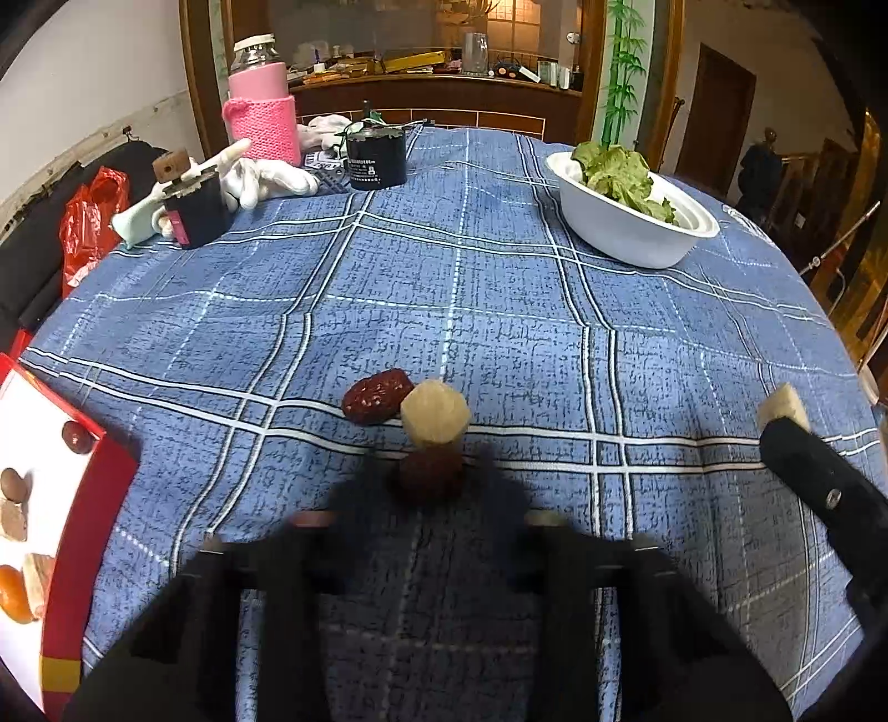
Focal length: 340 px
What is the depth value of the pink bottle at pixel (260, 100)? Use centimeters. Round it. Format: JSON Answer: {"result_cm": 25}
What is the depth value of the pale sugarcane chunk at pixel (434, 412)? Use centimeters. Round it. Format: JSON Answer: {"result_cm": 13}
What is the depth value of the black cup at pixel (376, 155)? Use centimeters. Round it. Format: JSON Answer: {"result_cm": 27}
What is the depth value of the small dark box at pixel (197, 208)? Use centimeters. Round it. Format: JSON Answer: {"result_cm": 22}
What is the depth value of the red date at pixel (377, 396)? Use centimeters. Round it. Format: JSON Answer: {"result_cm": 13}
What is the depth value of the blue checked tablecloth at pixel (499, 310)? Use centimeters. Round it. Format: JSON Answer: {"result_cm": 18}
